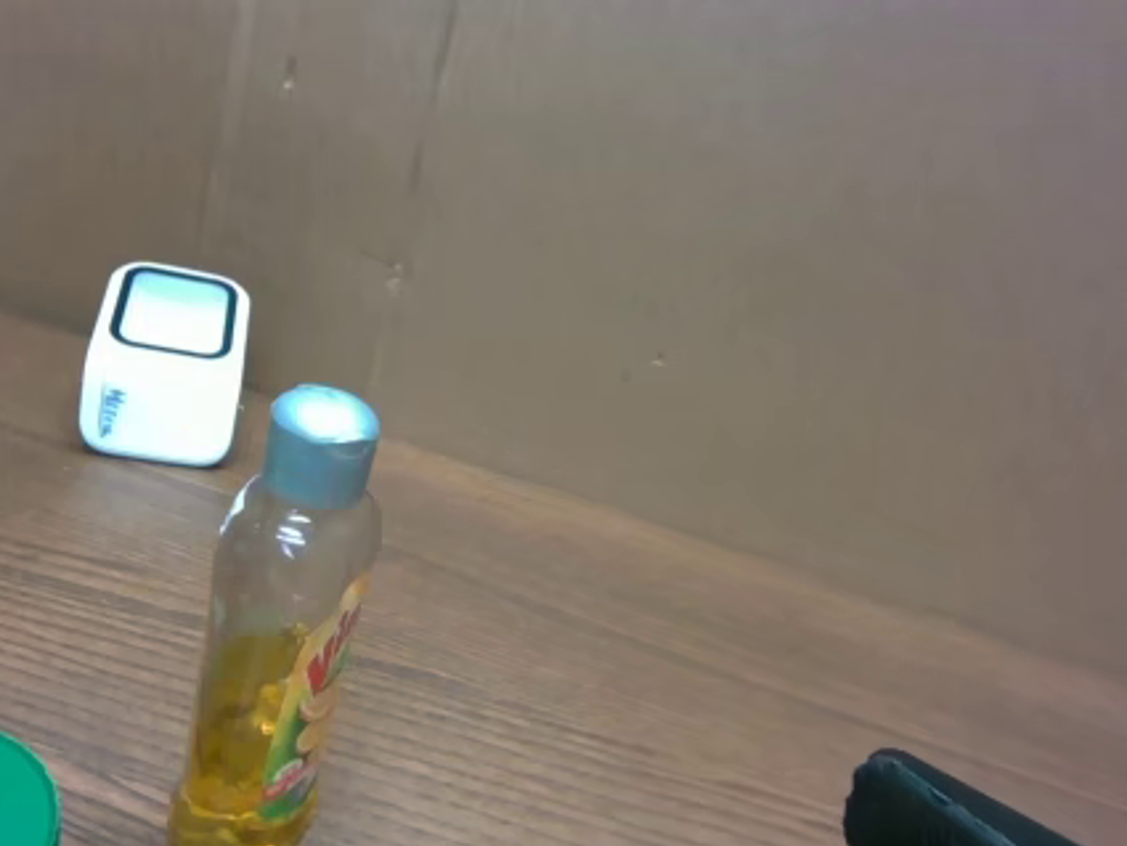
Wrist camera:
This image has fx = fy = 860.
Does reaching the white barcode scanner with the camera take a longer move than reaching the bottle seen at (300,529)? Yes.
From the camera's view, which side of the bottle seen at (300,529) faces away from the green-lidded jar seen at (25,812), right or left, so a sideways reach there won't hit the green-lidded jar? Right.
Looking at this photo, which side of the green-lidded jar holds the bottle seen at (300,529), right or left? Right.
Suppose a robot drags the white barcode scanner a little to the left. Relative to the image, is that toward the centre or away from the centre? Away from the centre.
